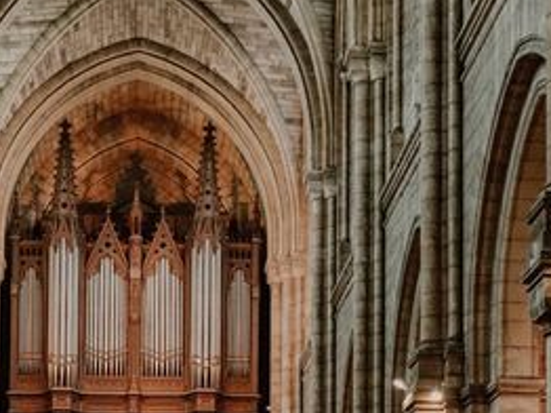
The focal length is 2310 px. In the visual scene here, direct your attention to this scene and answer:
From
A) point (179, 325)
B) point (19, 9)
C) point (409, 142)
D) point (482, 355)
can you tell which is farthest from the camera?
point (179, 325)

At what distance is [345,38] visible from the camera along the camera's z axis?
42.3m

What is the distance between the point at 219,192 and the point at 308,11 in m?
14.1

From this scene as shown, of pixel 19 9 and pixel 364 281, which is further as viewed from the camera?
pixel 19 9

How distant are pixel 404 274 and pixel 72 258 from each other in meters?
24.2

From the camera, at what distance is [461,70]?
2846cm

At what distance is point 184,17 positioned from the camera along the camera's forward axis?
171ft

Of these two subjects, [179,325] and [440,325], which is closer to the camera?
[440,325]

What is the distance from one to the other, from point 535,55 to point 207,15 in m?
28.7

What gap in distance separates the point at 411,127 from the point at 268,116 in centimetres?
2021

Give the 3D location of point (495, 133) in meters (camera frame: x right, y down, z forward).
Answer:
(2.38, -0.79, 25.18)

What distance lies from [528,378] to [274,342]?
29245 mm

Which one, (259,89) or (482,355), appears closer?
(482,355)

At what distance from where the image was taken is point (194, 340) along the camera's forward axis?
184 feet

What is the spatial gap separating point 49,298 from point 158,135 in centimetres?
529

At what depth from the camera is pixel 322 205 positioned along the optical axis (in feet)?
153

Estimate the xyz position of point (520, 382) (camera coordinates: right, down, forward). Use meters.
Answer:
(2.69, 1.93, 25.69)

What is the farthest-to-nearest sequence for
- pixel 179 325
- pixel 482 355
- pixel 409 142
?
pixel 179 325 > pixel 409 142 > pixel 482 355

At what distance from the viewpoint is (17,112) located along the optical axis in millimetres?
53879

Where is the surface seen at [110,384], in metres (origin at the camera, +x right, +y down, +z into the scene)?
(-4.01, 4.33, 56.11)

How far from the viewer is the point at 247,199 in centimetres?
5874

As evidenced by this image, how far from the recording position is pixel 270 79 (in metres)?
51.8

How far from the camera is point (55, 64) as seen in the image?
177 feet
